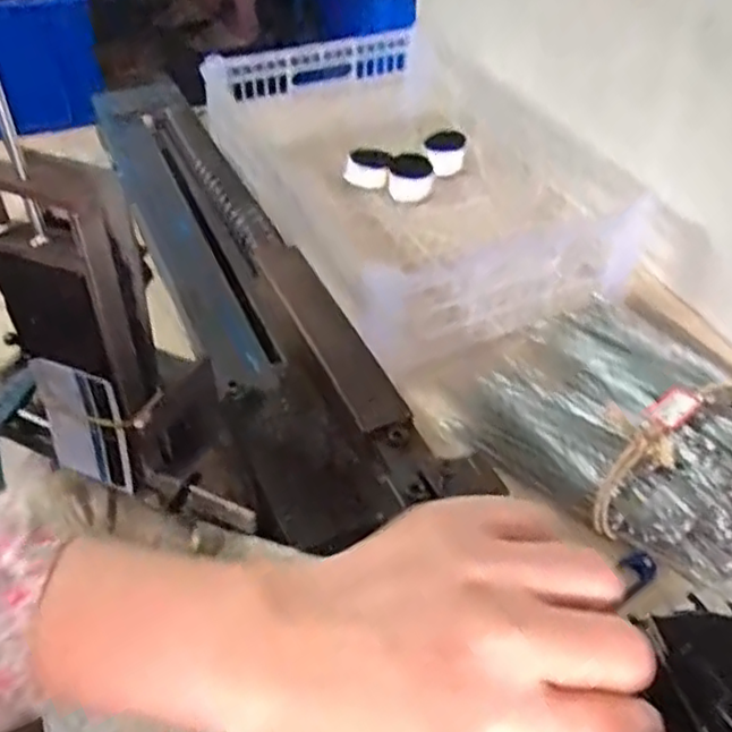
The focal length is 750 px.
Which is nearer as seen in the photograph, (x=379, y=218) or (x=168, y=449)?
(x=168, y=449)

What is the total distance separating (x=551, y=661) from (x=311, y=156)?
2.303 feet

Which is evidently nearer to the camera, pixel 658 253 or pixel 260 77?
pixel 658 253

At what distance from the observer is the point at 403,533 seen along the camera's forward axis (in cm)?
24.1

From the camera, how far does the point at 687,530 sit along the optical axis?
1.646ft

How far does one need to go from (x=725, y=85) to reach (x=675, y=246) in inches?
5.73

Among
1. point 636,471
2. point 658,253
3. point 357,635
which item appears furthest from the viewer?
point 658,253

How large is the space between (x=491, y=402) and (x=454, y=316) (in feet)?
0.241

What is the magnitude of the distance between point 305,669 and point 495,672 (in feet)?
0.191

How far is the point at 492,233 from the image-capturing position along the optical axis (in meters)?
0.756

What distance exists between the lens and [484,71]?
81.1 centimetres

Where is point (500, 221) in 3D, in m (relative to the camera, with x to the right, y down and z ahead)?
(0.135, -0.145, 0.754)

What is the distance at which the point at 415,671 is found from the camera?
0.212 meters

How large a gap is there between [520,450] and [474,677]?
37.5 cm

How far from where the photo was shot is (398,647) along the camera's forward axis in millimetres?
217

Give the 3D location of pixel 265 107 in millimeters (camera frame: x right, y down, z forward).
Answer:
(-107, -278, 805)

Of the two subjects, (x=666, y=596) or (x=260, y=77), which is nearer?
(x=666, y=596)

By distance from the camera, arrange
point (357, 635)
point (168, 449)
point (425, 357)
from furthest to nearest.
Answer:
point (425, 357), point (168, 449), point (357, 635)

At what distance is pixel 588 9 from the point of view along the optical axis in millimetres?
682

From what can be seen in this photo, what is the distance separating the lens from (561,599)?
8.64 inches

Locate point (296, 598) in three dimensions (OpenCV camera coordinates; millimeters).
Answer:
(-23, 76, 244)

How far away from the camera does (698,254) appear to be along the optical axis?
65.7cm

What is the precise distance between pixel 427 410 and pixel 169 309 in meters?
0.231
